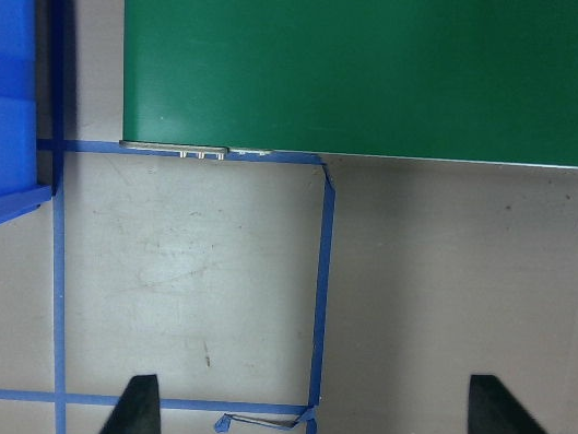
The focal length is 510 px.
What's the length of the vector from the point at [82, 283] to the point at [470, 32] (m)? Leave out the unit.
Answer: 0.387
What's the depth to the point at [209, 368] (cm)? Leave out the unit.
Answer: 48.0
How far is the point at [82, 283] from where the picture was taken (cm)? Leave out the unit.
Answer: 46.3
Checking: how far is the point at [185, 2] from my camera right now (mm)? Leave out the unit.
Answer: 355
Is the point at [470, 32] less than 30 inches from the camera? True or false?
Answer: True.
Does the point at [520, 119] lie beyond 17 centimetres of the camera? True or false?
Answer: True.
